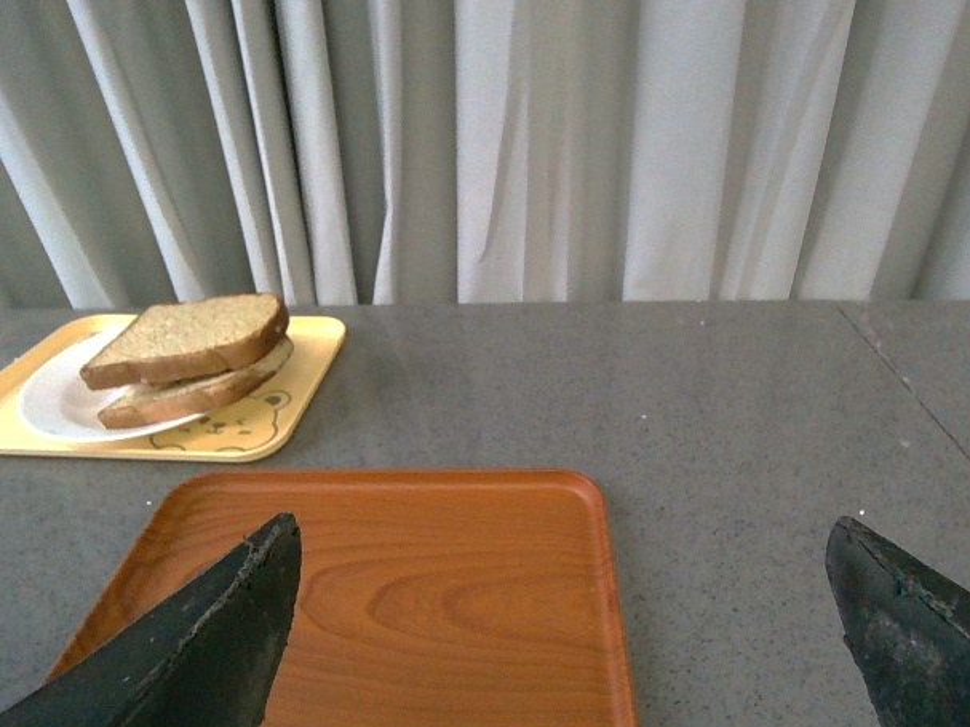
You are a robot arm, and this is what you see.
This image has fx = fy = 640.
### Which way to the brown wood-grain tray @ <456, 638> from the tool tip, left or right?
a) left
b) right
a

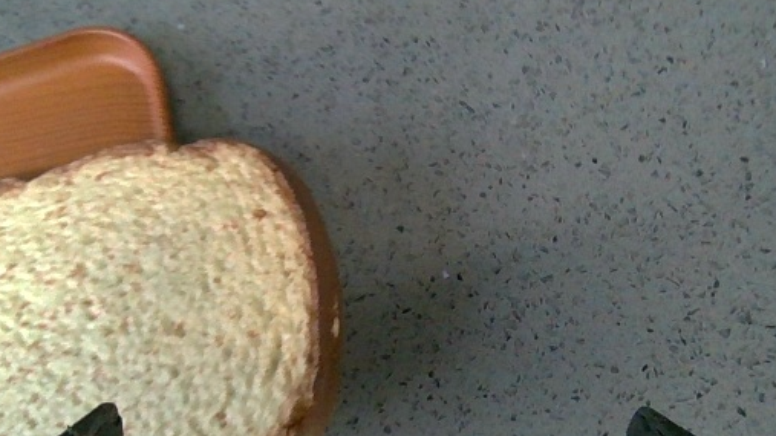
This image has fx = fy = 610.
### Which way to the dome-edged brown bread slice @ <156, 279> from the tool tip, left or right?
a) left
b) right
a

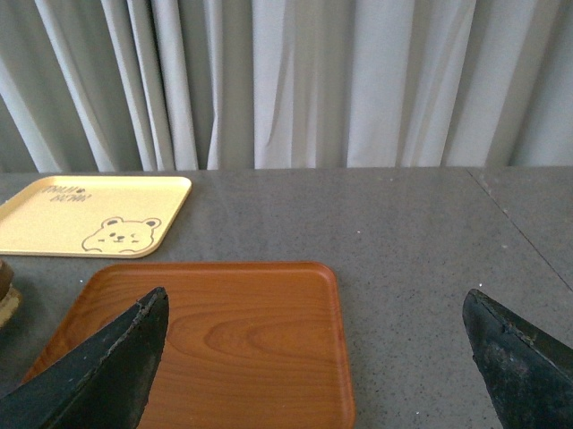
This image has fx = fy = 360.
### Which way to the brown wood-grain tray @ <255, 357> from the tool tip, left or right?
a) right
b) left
b

